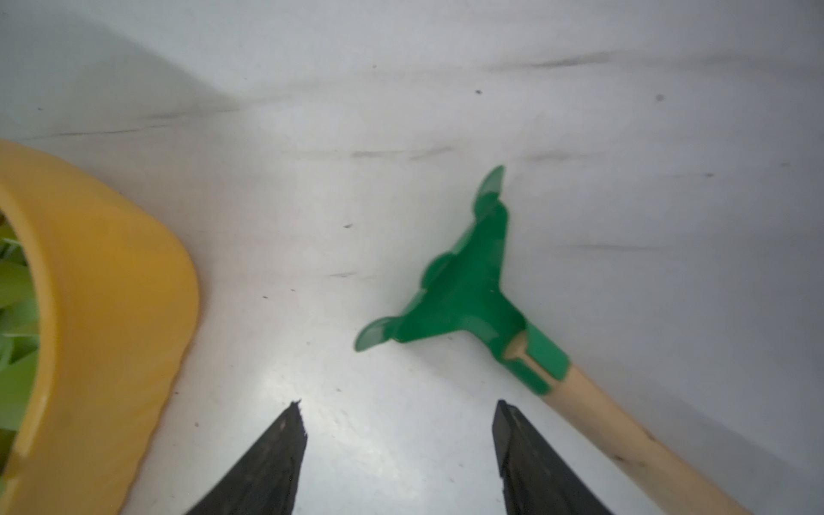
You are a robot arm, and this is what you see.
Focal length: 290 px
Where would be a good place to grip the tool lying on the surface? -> Around its wooden handle.
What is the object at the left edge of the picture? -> It is a yellow container with green things inside.
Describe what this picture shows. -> A small green rake with a wooden handle lies on a pale, marked surface beside a yellow container with green things inside, with two dark gripper fingers at the bottom edge.
Determine how far the end effector tips are from the dark green rake located at (464,285). Round it. -> roughly 5 cm
